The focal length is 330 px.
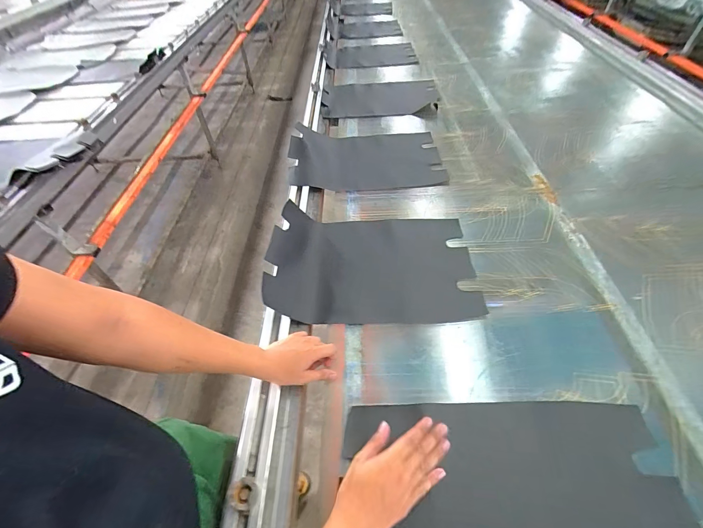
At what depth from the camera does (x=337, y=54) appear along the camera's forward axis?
1.74 m

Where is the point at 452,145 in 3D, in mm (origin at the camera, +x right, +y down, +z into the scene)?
(321, -376, 1038)

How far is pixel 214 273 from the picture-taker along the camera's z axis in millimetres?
1788

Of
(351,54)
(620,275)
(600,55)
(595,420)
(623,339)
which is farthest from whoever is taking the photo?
(351,54)

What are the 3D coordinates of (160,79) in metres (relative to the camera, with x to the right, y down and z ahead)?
(-0.872, -0.840, 1.487)

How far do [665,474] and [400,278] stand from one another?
0.52 m

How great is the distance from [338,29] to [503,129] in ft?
5.32

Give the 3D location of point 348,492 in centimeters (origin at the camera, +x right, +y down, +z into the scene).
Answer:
(-0.4, 28.7, 41.0)

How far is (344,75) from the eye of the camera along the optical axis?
5.221ft

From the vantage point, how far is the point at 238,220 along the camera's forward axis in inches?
76.12

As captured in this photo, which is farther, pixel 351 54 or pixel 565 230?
pixel 351 54

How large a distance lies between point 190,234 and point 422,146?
1421mm

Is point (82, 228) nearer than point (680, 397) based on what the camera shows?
No

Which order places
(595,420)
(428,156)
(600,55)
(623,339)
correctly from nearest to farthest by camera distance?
(595,420), (623,339), (428,156), (600,55)

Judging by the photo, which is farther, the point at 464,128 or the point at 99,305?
the point at 464,128

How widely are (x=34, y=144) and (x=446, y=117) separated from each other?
147.8 centimetres

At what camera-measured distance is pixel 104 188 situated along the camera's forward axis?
200.6cm

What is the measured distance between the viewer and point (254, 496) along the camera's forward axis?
1.502 feet

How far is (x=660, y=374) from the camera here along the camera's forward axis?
56.8 centimetres

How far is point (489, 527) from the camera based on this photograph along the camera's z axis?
47.0cm

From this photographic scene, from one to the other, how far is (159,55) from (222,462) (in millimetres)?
1797

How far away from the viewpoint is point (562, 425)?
0.54 meters

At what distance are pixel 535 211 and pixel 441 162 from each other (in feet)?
1.01
